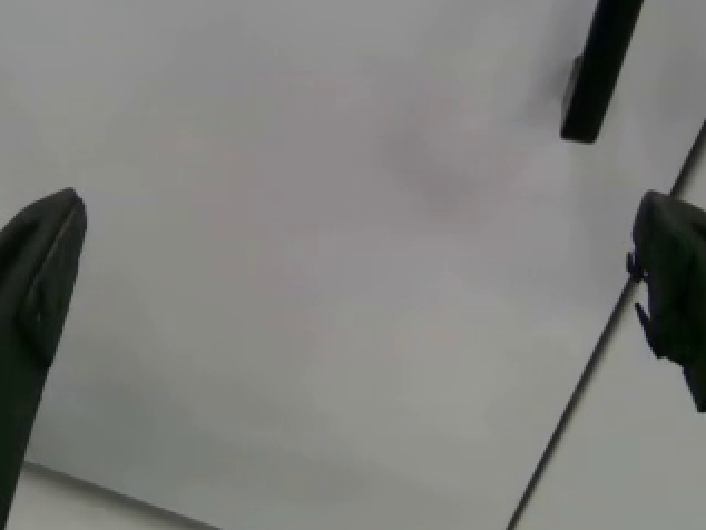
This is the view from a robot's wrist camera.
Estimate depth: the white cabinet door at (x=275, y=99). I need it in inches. 9.6 in.
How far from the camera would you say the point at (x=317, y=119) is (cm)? 24.4 cm.
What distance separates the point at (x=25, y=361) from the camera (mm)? 94 mm.
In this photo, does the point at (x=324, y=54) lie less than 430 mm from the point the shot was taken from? Yes.
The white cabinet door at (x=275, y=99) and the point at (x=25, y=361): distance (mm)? 164 mm.
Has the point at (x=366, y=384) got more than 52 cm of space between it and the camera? No.
